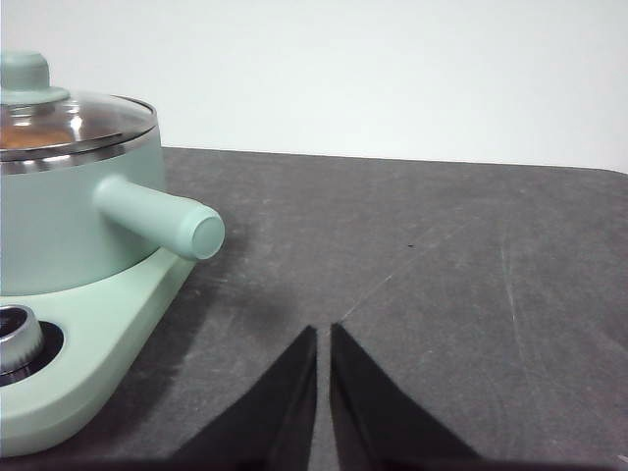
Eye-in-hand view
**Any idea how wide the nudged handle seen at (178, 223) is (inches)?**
1.1 inches

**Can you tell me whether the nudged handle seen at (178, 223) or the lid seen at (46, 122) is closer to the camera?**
The nudged handle

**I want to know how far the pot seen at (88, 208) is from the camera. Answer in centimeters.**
26.9 centimeters

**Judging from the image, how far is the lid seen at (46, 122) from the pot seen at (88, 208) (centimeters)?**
6.0 centimeters

